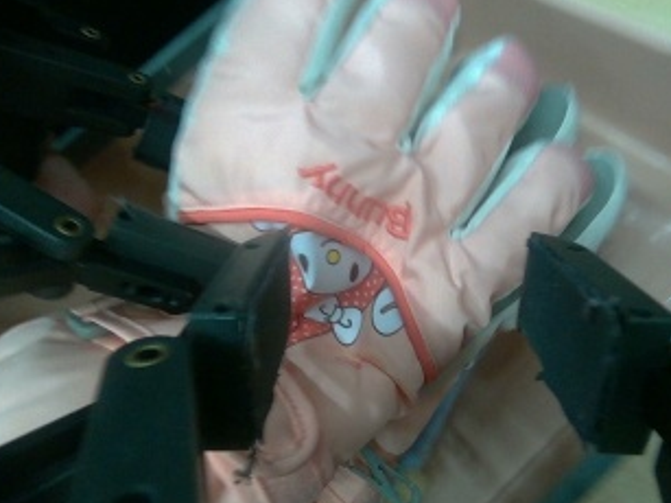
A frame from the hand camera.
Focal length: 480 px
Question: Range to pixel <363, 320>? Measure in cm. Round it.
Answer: 13 cm

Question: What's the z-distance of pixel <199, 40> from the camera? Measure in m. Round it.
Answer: 0.19 m

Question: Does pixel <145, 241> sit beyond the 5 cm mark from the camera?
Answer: Yes

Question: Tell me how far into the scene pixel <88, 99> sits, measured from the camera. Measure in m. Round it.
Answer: 0.15 m

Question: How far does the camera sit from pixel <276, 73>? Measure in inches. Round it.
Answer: 5 in

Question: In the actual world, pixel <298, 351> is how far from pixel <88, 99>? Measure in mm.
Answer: 102 mm

